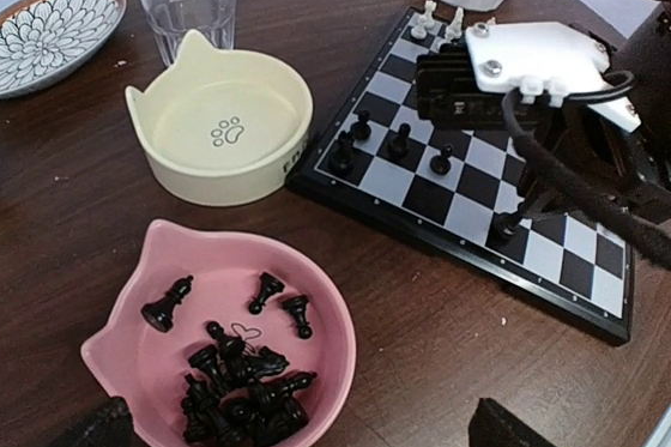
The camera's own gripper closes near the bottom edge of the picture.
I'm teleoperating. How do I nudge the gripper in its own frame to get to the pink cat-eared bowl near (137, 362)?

0.09 m to the left, then 0.07 m down, then 0.09 m forward

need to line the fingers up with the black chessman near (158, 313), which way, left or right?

Left

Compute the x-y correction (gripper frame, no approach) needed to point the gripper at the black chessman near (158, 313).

0.08 m to the left, then 0.05 m down

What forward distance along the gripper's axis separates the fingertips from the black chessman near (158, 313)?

Around 0.10 m

